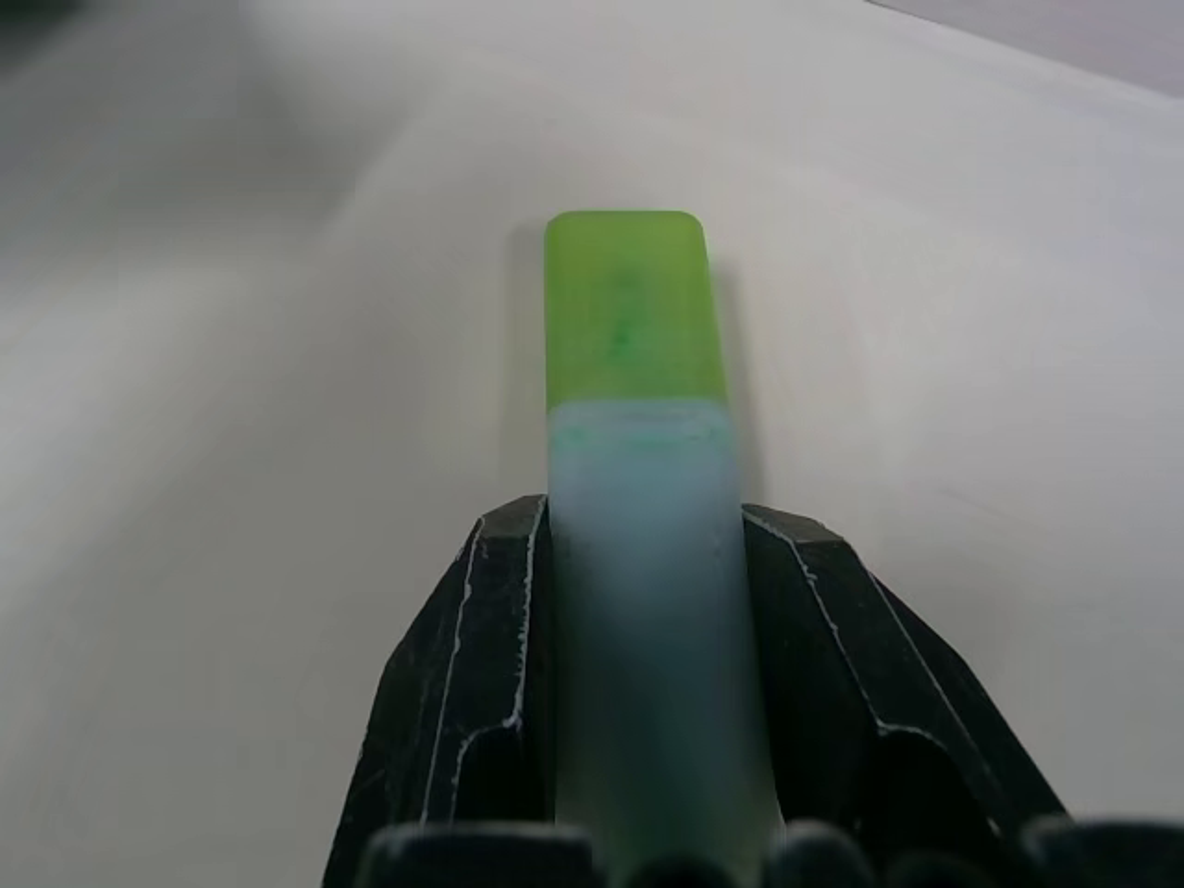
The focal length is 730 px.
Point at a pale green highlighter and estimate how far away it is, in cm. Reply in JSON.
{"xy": [663, 757], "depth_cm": 7.5}
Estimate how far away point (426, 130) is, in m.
0.156
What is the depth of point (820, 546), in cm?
7.5
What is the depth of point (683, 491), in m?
0.087
